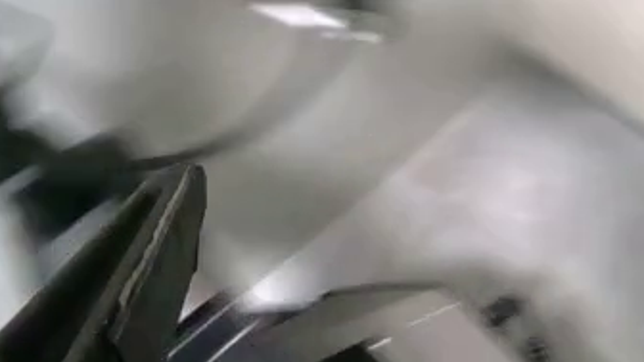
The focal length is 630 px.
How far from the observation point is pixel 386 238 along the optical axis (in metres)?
1.04

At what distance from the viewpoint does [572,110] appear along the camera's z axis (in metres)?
0.97

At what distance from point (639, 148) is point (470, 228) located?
0.28m

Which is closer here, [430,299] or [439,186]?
[430,299]

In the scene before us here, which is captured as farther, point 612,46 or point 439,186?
point 439,186

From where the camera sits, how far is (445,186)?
102.7 centimetres

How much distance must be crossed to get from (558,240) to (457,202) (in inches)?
7.07

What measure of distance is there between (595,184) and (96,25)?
0.69 metres

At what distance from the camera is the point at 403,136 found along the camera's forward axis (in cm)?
102.0

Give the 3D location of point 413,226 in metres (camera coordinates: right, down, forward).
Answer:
(0.153, 0.076, 1.026)

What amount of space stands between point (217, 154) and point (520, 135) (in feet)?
1.57

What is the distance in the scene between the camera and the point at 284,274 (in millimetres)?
1118

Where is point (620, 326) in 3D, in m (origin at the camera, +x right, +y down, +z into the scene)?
(0.397, 0.194, 0.790)

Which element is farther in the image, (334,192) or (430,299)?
(334,192)

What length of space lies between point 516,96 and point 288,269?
49.2 centimetres

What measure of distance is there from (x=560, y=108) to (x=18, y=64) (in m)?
0.75

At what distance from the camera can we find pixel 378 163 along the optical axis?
1.03 meters

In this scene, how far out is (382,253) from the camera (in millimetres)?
1034

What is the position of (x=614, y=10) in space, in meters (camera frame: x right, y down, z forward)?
(0.327, -0.191, 0.674)

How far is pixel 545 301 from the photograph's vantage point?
856mm

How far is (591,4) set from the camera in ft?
2.31
